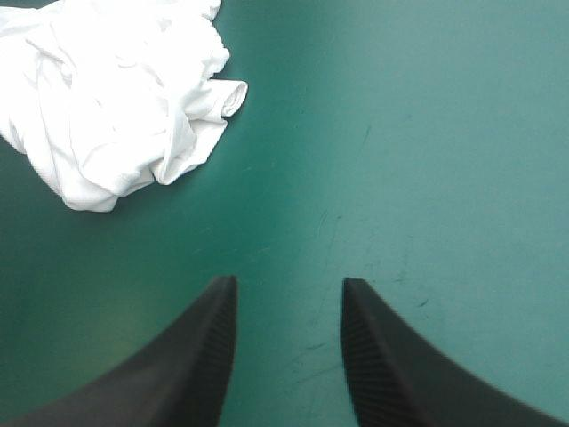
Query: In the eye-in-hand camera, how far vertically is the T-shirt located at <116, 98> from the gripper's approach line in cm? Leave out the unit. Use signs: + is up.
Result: +1.5
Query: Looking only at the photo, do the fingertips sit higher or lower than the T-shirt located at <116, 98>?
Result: lower
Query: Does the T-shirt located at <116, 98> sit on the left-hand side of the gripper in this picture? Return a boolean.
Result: true
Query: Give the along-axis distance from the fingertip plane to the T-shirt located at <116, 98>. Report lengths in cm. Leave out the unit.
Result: 28.3
